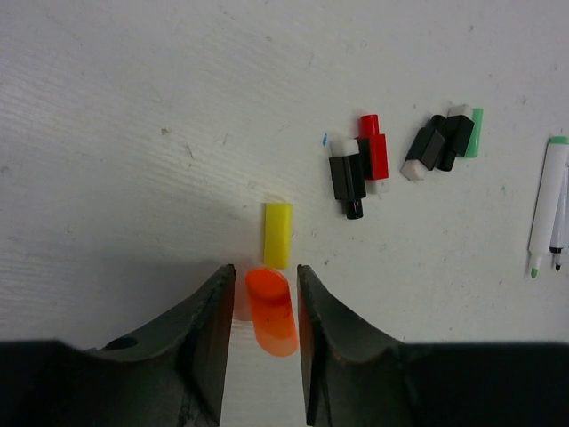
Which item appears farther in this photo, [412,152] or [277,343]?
[412,152]

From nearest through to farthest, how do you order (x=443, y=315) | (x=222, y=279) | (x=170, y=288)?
1. (x=222, y=279)
2. (x=170, y=288)
3. (x=443, y=315)

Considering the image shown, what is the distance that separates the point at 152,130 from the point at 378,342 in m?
0.12

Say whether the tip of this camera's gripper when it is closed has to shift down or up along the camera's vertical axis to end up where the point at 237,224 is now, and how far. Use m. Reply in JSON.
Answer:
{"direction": "up", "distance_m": 0.021}

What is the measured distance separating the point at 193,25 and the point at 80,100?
54 mm

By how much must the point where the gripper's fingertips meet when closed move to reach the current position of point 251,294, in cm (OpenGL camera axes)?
(-0.9, -1.0, -0.6)

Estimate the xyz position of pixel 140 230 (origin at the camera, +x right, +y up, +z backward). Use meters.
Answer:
(-0.060, -0.006, -0.139)

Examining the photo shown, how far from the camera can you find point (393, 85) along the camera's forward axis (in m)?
0.19

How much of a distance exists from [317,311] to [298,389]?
109mm

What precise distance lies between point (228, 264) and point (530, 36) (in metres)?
0.27

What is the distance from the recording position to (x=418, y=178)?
0.20 metres

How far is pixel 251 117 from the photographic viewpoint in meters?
0.16

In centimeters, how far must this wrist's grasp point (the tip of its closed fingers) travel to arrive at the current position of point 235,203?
3.5

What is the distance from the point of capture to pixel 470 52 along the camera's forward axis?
220 millimetres

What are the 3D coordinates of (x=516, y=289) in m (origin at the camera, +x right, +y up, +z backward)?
(0.178, -0.058, -0.270)

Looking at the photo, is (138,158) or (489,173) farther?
(489,173)

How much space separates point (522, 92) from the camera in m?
0.25

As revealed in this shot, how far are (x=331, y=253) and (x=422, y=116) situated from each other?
10.0 centimetres

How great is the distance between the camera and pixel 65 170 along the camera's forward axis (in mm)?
125

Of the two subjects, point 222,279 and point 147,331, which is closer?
point 147,331

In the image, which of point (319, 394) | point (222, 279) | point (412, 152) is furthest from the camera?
point (412, 152)

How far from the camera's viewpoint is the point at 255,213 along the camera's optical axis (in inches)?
6.34

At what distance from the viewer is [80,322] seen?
0.13 m

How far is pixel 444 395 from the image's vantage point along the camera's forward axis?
0.102 feet

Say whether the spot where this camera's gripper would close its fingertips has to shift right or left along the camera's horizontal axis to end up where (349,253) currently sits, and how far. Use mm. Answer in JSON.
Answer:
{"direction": "right", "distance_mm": 41}

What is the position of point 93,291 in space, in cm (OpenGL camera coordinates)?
(-7.6, -2.9, -13.3)

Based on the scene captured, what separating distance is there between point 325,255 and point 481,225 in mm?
131
